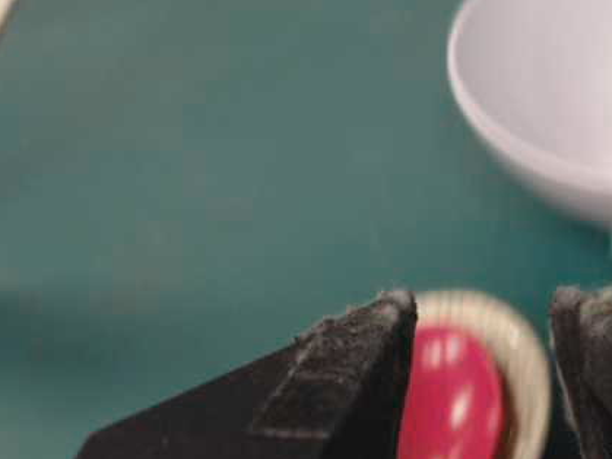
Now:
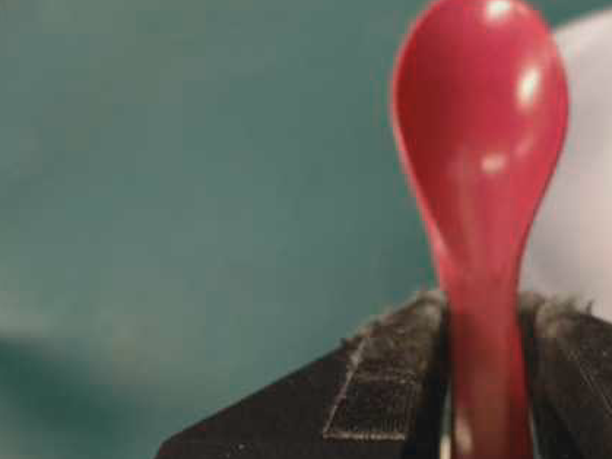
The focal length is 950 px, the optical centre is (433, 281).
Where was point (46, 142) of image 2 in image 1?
[44, 125]
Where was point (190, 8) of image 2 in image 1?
[195, 11]
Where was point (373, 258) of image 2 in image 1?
[381, 186]
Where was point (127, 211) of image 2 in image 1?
[124, 172]
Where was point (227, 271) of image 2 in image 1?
[227, 211]
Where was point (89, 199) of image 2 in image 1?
[86, 166]
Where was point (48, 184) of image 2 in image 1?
[44, 158]
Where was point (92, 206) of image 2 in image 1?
[88, 172]
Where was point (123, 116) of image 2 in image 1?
[124, 98]
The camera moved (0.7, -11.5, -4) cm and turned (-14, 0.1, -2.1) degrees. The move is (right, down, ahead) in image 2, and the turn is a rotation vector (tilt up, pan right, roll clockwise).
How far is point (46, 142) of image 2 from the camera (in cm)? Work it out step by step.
In image 1: (44, 125)
Lens distortion: small
Without the rotation = (44, 125) rotated by (14, -0.1, 2.1) degrees = (23, -145)
Parallax in y = -145 - 142 = -287 px
Pixels from centre = -145 - 281 = -426 px
Depth = (focal length * move down - pixels from centre * move ahead) / parallax = (950 * (-11.5) - (-426) * (-4)) / (-287) = (-10925 - 1704) / (-287) = -12629 / (-287) = 44.0 cm
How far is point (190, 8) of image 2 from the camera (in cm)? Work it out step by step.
In image 1: (195, 11)
Lens distortion: small
Without the rotation = (195, 11) rotated by (14, -0.1, 2.1) degrees = (183, -275)
Parallax in y = -275 - 8 = -283 px
Pixels from centre = -275 - 281 = -556 px
Depth = (focal length * move down - pixels from centre * move ahead) / parallax = (950 * (-11.5) - (-556) * (-4)) / (-283) = (-10925 - 2224) / (-283) = -13149 / (-283) = 46.5 cm
